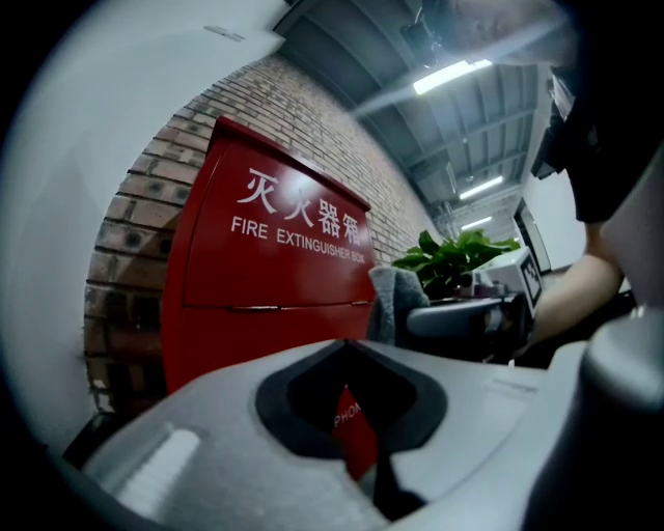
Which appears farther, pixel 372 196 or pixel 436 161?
pixel 436 161

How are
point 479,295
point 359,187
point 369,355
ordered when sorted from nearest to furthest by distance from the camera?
point 369,355 → point 479,295 → point 359,187

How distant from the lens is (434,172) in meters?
2.42

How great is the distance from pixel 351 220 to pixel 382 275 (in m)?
0.21

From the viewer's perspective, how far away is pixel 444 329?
0.11m

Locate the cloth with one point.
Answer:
(392, 302)

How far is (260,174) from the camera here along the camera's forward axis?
0.592ft

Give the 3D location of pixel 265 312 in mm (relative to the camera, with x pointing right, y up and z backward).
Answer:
(-73, -50, -143)

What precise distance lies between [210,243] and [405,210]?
181.5cm

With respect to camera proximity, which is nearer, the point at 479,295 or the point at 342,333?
the point at 479,295

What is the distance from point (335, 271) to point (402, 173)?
291.9cm

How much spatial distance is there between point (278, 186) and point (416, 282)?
20.8 cm

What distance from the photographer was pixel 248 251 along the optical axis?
147mm

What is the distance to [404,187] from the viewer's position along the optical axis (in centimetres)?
206.3

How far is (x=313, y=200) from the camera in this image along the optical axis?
9.58 inches

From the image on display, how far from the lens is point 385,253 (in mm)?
866

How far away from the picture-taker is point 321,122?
2.675 feet

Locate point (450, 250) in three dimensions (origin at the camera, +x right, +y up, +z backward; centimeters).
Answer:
(38.2, 4.1, -46.4)
